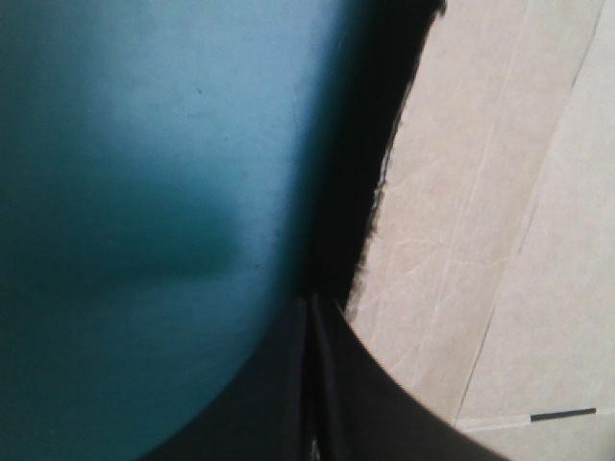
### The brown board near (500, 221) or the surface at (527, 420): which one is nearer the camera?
The brown board near (500, 221)

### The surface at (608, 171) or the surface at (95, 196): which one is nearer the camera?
The surface at (95, 196)

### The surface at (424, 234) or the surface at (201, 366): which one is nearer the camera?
The surface at (201, 366)

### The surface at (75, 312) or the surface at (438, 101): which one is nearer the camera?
The surface at (75, 312)

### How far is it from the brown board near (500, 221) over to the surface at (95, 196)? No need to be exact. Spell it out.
Fifteen centimetres

